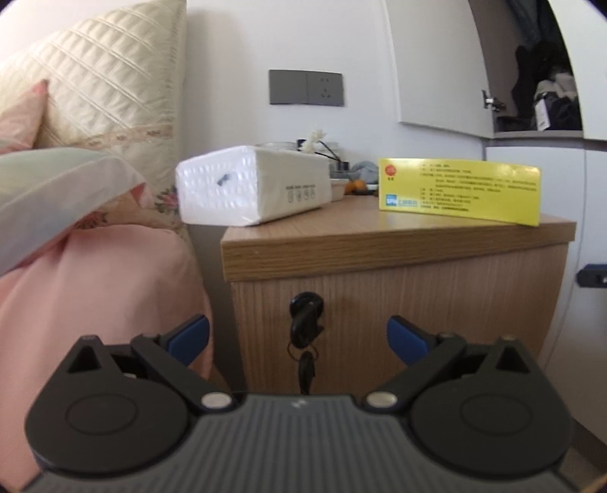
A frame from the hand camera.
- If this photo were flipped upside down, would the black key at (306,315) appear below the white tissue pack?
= no
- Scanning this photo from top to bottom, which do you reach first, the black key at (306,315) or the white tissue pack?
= the white tissue pack
